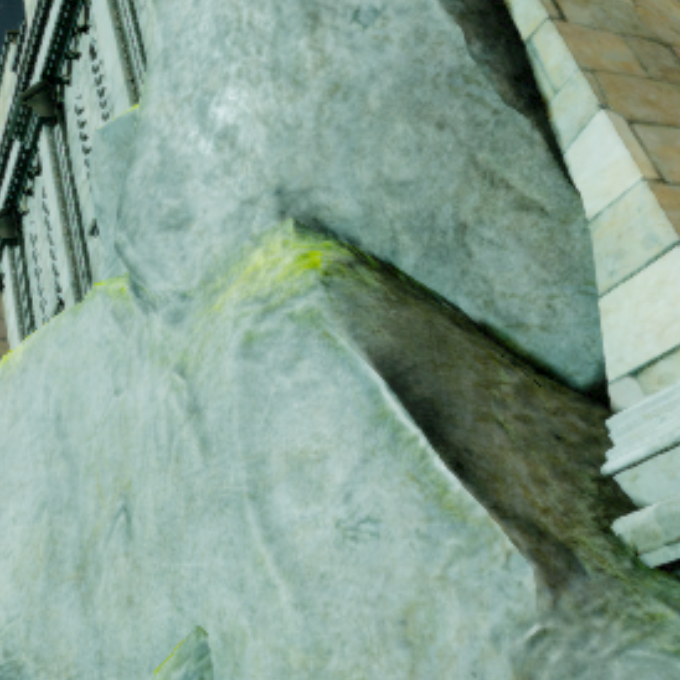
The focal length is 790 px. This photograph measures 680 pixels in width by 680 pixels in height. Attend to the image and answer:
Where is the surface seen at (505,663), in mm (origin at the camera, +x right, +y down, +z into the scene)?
(486, 922, 2398)

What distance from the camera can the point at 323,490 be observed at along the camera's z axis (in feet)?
9.48

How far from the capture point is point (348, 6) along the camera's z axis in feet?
12.4

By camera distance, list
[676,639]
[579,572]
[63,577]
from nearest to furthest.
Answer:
[676,639]
[579,572]
[63,577]

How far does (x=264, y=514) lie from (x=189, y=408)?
72cm

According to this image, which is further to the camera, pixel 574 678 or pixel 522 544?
pixel 522 544

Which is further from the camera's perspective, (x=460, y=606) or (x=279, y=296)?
(x=279, y=296)

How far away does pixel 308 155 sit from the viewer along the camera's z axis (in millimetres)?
3788

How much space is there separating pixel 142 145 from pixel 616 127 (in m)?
2.66

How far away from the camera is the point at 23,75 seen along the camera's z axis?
1249 centimetres

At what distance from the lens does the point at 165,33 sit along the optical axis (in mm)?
4577

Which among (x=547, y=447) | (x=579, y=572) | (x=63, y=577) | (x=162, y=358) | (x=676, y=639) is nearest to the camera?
(x=676, y=639)

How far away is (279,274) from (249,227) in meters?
0.57

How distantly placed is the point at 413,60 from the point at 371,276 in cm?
110

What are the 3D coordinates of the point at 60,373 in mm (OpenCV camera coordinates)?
(-1611, 164, 4835)

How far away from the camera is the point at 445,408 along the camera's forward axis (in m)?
2.85

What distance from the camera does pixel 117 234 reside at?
4.42 metres

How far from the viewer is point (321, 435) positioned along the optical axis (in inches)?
116

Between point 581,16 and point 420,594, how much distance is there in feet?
9.13

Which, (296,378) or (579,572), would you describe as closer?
(579,572)

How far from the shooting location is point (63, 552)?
431cm

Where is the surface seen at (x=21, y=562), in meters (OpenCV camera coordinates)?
(-1.70, 1.16, 4.63)

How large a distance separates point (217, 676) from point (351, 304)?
1450 millimetres
